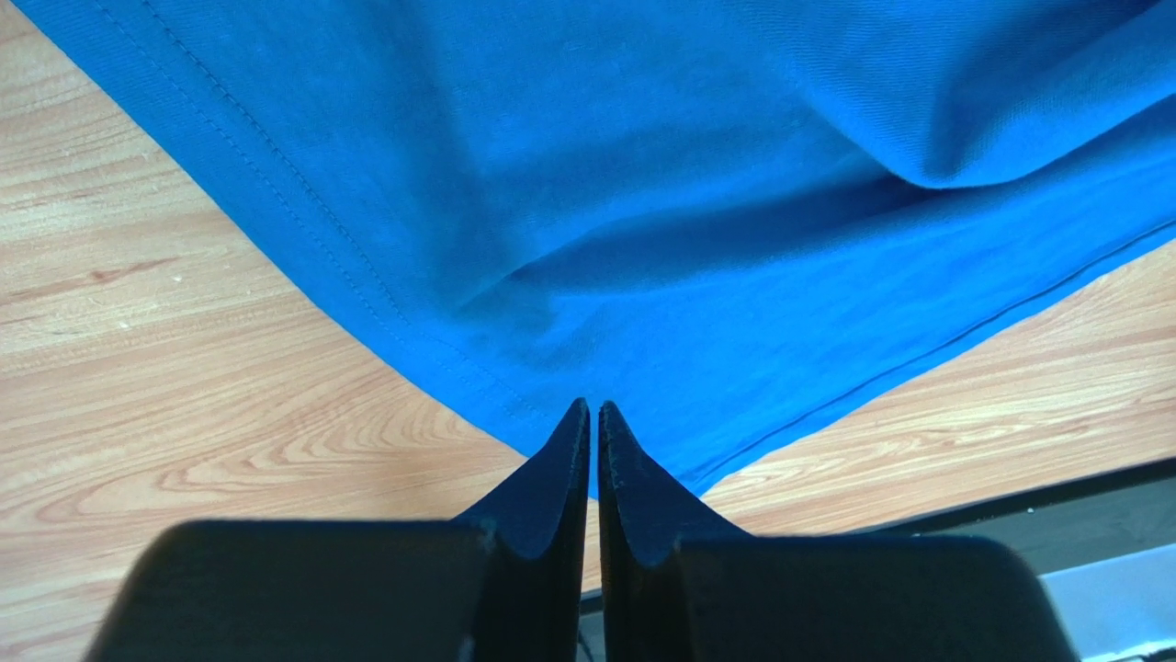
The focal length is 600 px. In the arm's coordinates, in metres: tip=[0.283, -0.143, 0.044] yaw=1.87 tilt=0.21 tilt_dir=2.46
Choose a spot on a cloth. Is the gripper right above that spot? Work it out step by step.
Cloth: pixel (695, 210)
Going straight down, the gripper lands at: (574, 324)
Offset right in the picture ≈ 0.030 m
Offset up in the picture ≈ 0.038 m
Picture right, in the arm's axes = (cos(yaw), sin(yaw)) = (cos(1.87), sin(1.87)) = (-0.295, 0.956)
Picture up, in the arm's axes = (-sin(yaw), cos(yaw)) = (-0.956, -0.295)
Move = offset right × picture right + offset up × picture up = 0.030 × (-0.295, 0.956) + 0.038 × (-0.956, -0.295) = (-0.045, 0.017) m
Target = tip + move = (0.283, -0.143) + (-0.045, 0.017) = (0.238, -0.126) m
Distance to move = √((-0.045)² + 0.017²) = 0.048 m
Lined up (within 0.02 m)? 0.048 ≥ 0.02, so no
